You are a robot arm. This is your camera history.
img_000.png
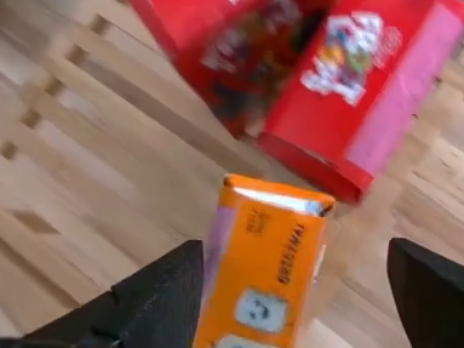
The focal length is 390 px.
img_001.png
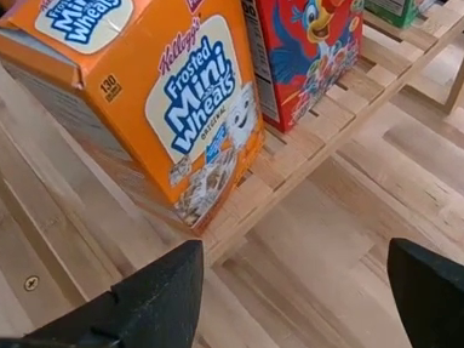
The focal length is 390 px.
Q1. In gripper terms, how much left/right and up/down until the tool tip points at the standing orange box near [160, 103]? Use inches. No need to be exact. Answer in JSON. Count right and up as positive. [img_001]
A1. {"right_in": -2, "up_in": 1}

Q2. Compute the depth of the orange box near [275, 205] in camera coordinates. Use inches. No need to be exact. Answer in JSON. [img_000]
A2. {"value_in": 4}

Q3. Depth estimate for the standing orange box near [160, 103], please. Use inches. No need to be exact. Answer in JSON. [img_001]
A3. {"value_in": 5}

